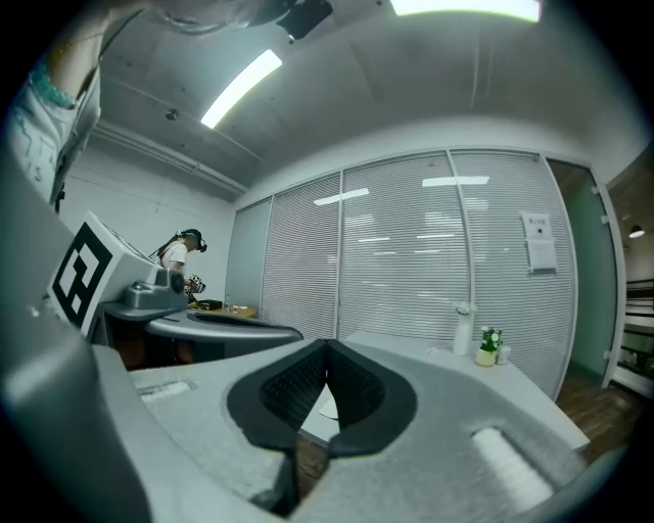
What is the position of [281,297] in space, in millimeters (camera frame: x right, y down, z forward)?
(-551, 443, 1780)

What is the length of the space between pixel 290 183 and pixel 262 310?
5.954ft

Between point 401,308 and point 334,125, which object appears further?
point 334,125

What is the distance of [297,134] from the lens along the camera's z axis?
88.09 inches

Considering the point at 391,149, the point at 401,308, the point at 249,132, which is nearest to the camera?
the point at 401,308

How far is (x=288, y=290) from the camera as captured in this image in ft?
5.719

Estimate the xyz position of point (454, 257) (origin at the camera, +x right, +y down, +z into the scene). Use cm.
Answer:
(99.9, -2.4, 101.3)

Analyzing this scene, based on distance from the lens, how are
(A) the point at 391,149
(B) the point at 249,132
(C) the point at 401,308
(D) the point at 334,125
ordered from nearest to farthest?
1. (C) the point at 401,308
2. (A) the point at 391,149
3. (D) the point at 334,125
4. (B) the point at 249,132

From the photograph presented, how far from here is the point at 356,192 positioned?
153.3 cm

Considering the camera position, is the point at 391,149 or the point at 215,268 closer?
the point at 391,149

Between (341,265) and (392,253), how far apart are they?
48.7 cm

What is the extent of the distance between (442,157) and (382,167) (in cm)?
62.7

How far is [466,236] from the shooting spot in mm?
976

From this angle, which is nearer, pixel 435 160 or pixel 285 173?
pixel 435 160

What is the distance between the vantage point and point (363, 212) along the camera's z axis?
4.789 ft

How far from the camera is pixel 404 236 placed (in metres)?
1.238

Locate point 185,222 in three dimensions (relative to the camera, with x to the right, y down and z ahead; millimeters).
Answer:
(-2379, -652, 1999)

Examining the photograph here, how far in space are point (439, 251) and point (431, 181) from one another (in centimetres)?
67.3

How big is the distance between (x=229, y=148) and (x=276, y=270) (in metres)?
2.590

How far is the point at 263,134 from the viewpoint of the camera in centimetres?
224.1

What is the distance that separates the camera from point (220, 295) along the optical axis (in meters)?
2.402

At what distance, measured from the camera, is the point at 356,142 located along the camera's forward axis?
1.634 m

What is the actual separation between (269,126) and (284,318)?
2.944 m
